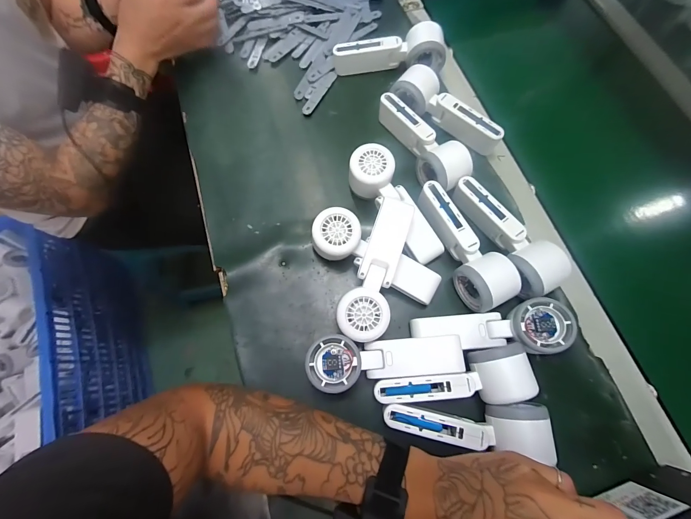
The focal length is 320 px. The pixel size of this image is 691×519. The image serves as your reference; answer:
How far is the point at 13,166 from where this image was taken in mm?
378

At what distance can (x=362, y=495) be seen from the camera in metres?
0.266

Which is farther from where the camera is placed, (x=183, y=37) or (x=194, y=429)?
(x=183, y=37)

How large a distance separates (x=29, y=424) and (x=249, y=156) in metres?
0.686

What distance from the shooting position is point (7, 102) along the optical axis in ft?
1.288

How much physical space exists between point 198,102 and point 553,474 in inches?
24.23

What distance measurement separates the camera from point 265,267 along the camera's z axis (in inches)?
15.99

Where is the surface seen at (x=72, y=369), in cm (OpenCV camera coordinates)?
(-62.8, 25.3, 73.1)

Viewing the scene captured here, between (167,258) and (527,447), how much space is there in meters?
0.984

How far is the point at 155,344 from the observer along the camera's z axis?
1003mm

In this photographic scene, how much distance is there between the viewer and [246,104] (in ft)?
1.599

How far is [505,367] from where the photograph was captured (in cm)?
32.6

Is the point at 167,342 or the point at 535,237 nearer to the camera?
the point at 535,237

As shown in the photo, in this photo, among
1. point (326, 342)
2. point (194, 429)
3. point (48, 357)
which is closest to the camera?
point (194, 429)

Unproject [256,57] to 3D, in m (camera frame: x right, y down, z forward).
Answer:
(-0.143, -0.326, 0.511)

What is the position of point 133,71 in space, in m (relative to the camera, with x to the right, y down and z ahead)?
(-0.292, -0.260, 0.438)

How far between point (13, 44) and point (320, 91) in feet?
1.287

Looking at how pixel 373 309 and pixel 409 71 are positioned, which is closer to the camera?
pixel 373 309

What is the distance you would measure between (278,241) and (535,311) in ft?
1.029

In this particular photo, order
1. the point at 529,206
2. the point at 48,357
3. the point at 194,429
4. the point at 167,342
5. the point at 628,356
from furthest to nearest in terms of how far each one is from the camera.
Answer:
the point at 167,342, the point at 48,357, the point at 529,206, the point at 628,356, the point at 194,429

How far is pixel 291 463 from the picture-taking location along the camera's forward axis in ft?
0.914

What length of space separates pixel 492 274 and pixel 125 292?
1.014m

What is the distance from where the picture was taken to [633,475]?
327mm
